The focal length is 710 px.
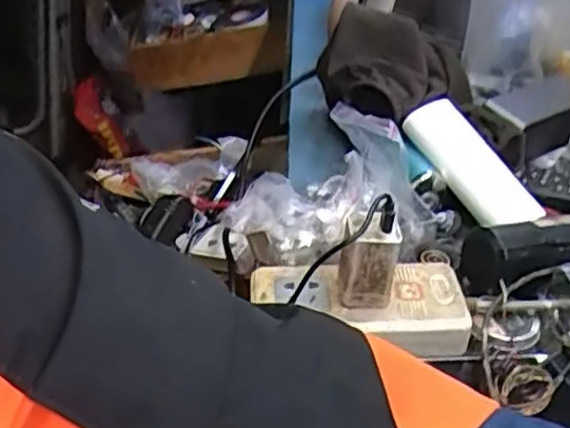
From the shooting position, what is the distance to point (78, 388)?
0.185 m

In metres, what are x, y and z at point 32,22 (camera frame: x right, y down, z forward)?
(-0.629, -0.476, 1.760)

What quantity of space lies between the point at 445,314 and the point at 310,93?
36.4 cm

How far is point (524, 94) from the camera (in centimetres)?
66.4

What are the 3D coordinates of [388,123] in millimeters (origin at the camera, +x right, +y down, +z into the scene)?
(73, -64, 500)

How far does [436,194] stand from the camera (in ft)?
2.024

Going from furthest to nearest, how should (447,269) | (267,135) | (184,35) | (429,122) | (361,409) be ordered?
(184,35)
(267,135)
(429,122)
(447,269)
(361,409)

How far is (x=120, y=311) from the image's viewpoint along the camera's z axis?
7.88 inches

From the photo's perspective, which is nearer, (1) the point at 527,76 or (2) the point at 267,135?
(1) the point at 527,76

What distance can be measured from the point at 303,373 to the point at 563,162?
532 mm

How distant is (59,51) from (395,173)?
4.762 ft

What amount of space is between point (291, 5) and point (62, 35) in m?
0.969

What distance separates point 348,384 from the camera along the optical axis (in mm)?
222

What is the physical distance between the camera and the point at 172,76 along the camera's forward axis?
1.365 meters

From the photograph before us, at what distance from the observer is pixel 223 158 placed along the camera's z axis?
88.6 centimetres

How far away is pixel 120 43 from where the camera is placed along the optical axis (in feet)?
5.884

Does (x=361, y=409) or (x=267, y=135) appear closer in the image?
(x=361, y=409)

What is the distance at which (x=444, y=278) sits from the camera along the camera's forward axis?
510 millimetres

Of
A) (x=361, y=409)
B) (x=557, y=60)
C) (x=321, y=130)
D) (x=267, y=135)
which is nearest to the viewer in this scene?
(x=361, y=409)

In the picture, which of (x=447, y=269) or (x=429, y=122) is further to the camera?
(x=429, y=122)

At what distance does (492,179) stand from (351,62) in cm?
16.1

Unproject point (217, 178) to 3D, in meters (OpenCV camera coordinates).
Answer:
(-0.082, -0.043, 0.859)

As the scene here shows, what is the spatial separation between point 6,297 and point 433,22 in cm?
49.4
